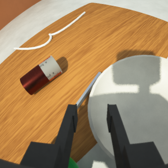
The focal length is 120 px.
camera to the bowl seen at (150, 106) distance pls
Give it in centimetres. Leave out the unit.
12.9
In the actual world, the battery seen at (40, 75) is how far from the bowl seen at (150, 106) in centimetres? Leave out the unit.
15.1
Along the viewing direction, how far away is the battery seen at (40, 75) in centimetres? Leave out the unit.
17.1
Would you say the surface at (167, 72) or the surface at (84, 34) is farther from the camera?
surface at (84, 34)
Is the camera more than 20 centimeters away from the surface at (45, 132)? (Y/N)
N.
From the camera, how far is the surface at (121, 83) in centimetres? Leave out the unit.
15.0
Looking at this photo, is the surface at (38, 52) or the surface at (159, 50) farther from where the picture was taken?
surface at (38, 52)
The surface at (50, 103) — depth in centimetres? Leave out the unit.
17.3
